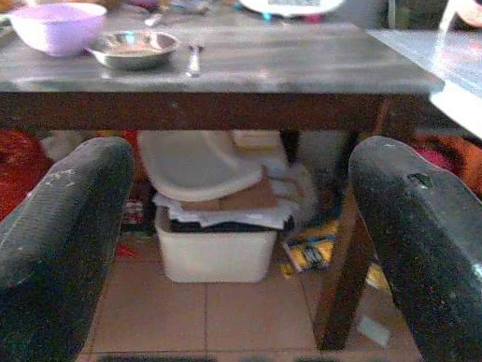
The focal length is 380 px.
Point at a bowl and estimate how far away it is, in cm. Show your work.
Pixel: (57, 29)
Opposite edges: (14, 29), (100, 29)
Apparent span = 100 − 14 = 86 px
Physical span ≈ 12.4 cm
Depth = focal length × physical span ÷ apparent span = 380 × 12.4 ÷ 86 = 54.8 cm
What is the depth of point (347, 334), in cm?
87.2
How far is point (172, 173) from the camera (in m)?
1.025
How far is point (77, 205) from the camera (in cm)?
6.7
